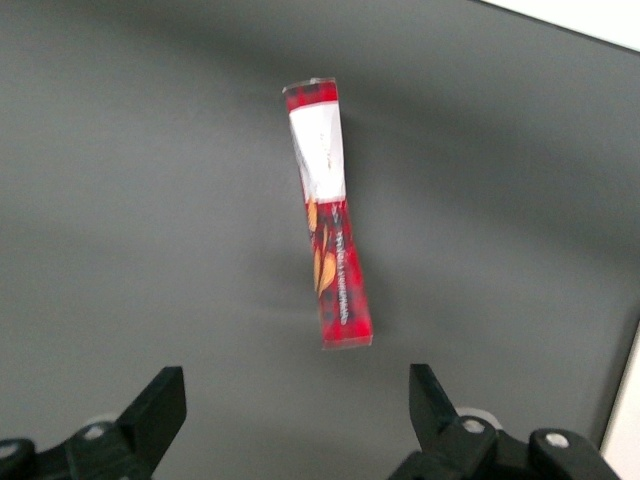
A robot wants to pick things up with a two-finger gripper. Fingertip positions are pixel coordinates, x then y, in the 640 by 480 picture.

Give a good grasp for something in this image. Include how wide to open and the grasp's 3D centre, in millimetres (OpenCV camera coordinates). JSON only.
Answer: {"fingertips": [[296, 225], [360, 215]], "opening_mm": 56, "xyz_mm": [5, -22, 336]}

